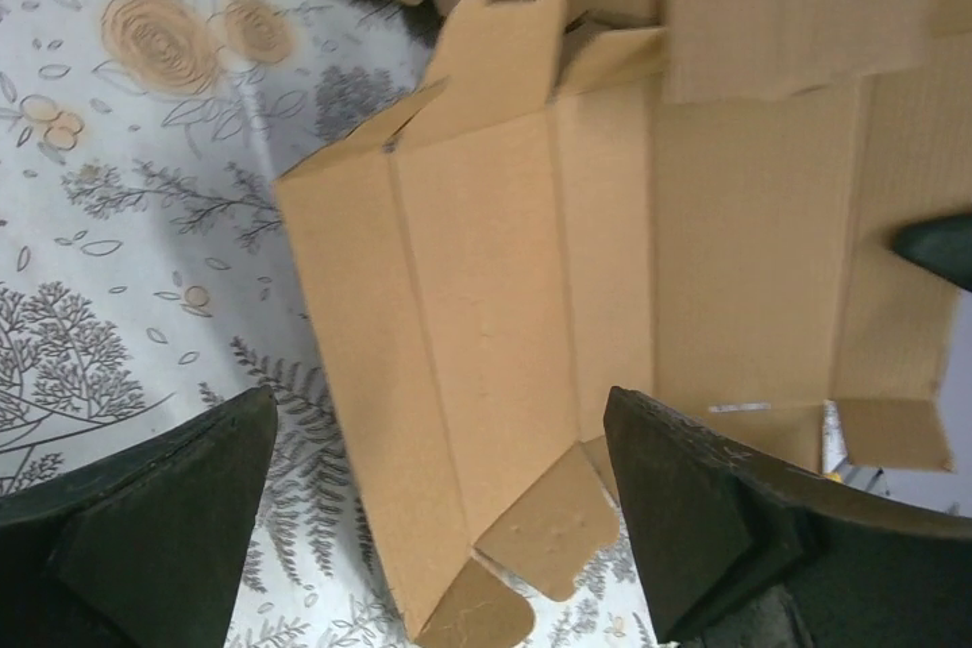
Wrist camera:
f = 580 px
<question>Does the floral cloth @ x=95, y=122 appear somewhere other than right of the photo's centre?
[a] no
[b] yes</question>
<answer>[b]</answer>
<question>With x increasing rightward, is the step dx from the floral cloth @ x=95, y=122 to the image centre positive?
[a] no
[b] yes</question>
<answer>[b]</answer>
